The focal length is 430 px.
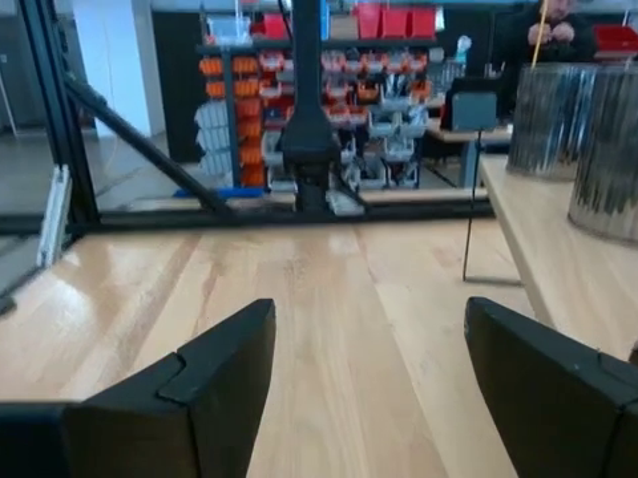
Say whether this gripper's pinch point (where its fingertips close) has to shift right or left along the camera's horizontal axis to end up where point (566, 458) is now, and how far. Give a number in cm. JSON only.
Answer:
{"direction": "right", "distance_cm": 2.7}

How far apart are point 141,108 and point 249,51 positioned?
1.885m

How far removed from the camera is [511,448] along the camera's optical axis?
85 mm

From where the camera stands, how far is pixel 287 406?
1.066 feet

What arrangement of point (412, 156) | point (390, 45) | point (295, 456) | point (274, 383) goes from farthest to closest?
point (412, 156)
point (390, 45)
point (274, 383)
point (295, 456)

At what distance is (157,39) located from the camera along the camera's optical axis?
3.332m

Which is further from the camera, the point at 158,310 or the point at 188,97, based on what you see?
the point at 188,97

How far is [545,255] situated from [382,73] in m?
2.053

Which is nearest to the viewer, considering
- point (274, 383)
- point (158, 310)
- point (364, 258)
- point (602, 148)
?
point (602, 148)

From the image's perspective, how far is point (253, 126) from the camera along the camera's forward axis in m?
2.474

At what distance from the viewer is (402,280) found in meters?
0.512

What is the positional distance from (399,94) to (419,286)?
181.4 centimetres

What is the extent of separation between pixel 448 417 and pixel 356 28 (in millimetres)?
2028

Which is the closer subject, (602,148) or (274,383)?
(602,148)

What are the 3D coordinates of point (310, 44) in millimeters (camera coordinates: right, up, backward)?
(-12, 275, -607)

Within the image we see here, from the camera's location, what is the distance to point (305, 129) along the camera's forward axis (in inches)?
25.36

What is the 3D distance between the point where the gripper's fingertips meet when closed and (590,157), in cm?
19.6

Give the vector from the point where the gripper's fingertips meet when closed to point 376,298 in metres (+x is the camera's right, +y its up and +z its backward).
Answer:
(0.052, -0.047, -0.367)

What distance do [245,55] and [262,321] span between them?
249.9 cm

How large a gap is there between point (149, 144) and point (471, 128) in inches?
72.01

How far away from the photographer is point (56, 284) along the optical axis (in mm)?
524

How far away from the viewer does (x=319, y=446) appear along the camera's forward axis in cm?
29.0

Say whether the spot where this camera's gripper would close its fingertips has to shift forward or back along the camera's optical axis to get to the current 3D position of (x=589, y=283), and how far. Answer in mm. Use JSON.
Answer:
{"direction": "forward", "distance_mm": 75}

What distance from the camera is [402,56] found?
2.064m

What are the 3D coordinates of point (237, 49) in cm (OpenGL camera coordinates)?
(-43.9, 101.9, -231.8)

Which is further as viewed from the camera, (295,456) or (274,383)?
(274,383)

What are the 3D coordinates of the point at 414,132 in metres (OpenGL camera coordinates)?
(0.473, 0.532, -2.136)
